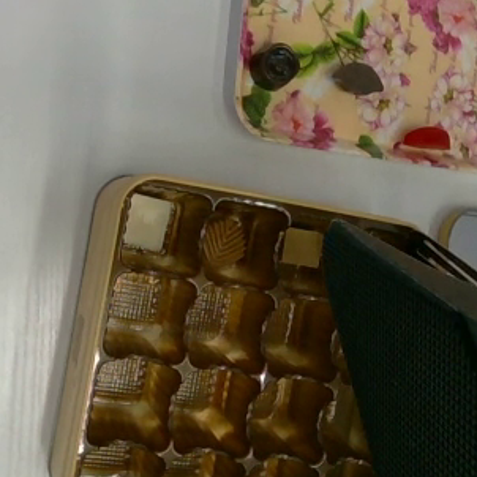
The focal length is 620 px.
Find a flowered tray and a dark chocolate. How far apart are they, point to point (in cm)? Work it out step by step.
Flowered tray: at (406, 10), depth ≈ 39.8 cm
Dark chocolate: at (277, 65), depth ≈ 36.0 cm
Difference in the image plane ≈ 10.1 cm
Depth difference = 39.8 − 36.0 = 3.8 cm
Total distance = √(difference in the image plane² + depth difference²) = √(10.1² + 3.8²) = 10.8 cm
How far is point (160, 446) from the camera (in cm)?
31.9
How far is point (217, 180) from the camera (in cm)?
36.5
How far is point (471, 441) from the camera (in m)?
0.08
